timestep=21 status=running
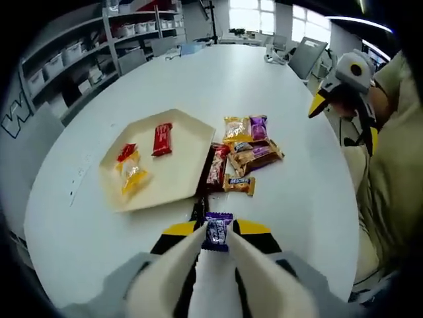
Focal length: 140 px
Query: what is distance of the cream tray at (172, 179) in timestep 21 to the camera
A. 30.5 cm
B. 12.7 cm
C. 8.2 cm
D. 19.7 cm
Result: D
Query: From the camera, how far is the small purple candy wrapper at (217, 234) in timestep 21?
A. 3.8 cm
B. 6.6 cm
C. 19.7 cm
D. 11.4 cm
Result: D
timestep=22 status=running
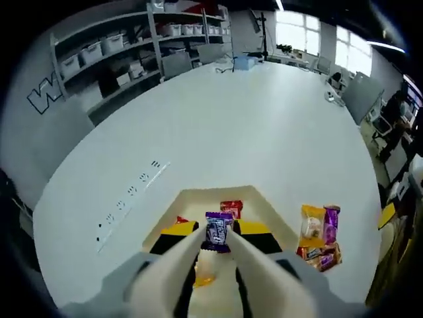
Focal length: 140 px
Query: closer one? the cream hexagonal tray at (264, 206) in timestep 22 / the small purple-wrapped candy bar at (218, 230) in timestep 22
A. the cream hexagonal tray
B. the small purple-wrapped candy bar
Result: B
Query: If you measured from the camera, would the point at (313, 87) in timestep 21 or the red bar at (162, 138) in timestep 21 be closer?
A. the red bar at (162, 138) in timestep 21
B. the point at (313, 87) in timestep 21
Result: A
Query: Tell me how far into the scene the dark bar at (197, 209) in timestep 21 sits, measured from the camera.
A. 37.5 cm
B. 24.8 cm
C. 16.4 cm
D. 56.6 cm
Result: C
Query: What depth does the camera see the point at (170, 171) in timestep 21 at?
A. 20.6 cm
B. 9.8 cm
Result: A
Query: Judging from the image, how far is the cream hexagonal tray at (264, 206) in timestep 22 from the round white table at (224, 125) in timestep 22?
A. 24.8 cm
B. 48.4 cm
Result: A
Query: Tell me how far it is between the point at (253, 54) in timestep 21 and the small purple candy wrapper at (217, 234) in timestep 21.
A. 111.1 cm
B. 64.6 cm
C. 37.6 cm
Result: A
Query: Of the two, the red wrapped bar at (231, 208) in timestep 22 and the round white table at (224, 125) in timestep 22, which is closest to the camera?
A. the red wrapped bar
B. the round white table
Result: A
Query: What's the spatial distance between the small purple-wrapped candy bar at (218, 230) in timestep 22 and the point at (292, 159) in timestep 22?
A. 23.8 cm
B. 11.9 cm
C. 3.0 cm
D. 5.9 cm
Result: A
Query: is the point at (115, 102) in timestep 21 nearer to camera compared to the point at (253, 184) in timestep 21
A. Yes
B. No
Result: B
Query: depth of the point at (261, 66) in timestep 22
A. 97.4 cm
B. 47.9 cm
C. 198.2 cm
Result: A
